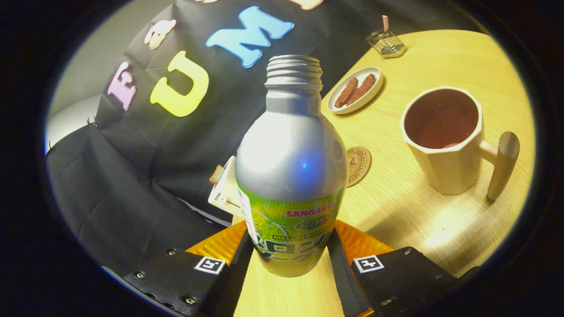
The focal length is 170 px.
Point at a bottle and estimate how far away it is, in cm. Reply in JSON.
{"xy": [291, 168], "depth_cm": 7.2}
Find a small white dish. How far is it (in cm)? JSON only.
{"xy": [355, 91], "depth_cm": 45.1}
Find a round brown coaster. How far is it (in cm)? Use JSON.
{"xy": [359, 164], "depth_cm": 29.9}
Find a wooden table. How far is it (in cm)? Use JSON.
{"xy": [419, 209], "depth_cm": 16.2}
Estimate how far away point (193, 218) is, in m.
0.712
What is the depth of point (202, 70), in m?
0.577
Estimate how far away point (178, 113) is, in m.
0.624
